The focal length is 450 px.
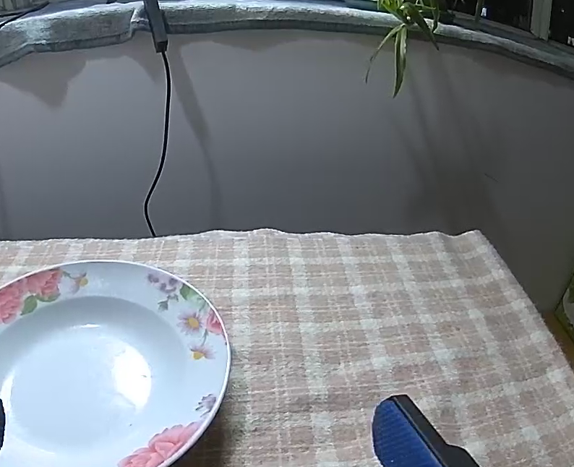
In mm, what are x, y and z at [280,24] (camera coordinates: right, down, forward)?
(2, -220, 437)

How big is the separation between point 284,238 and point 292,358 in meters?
0.140

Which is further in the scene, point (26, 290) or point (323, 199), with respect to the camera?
point (323, 199)

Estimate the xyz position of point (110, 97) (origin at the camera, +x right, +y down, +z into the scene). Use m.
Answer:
(-0.190, -0.156, 0.454)

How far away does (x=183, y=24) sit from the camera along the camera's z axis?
41.9cm

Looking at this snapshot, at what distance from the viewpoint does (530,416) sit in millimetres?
250

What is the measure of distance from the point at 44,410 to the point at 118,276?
107 mm

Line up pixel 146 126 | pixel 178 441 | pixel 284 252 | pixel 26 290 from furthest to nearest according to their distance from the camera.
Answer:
pixel 146 126 → pixel 284 252 → pixel 26 290 → pixel 178 441

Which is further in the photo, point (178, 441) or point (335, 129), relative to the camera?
point (335, 129)

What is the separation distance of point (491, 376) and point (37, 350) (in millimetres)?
311

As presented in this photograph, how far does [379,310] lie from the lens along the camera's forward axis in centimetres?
33.1

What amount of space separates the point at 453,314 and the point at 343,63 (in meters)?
0.292

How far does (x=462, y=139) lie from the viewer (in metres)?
0.541

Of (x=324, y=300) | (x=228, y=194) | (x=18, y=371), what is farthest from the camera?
(x=228, y=194)

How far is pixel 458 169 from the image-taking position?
564 mm

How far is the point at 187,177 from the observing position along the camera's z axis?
522 millimetres

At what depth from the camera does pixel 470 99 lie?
0.512 metres

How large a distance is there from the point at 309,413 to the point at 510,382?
150 mm

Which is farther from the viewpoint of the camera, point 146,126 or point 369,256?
point 146,126

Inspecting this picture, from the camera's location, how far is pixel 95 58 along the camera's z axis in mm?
427

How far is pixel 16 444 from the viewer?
0.608 feet

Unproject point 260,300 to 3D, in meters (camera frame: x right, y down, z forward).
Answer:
(-0.019, 0.049, 0.326)

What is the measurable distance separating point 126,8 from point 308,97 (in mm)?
220
